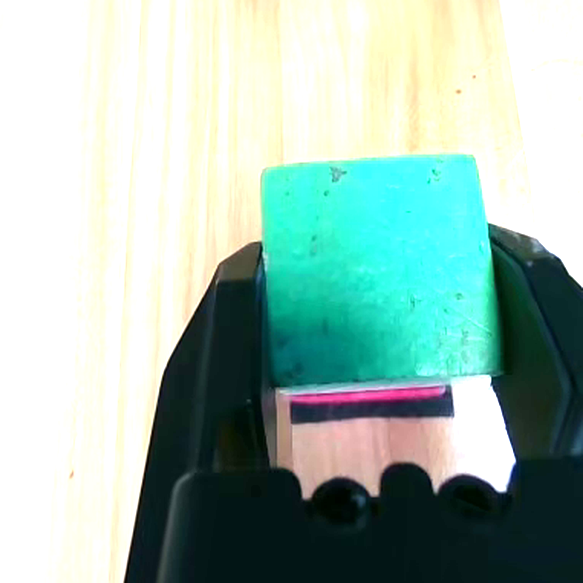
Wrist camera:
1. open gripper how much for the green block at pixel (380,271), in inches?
1.5 inches
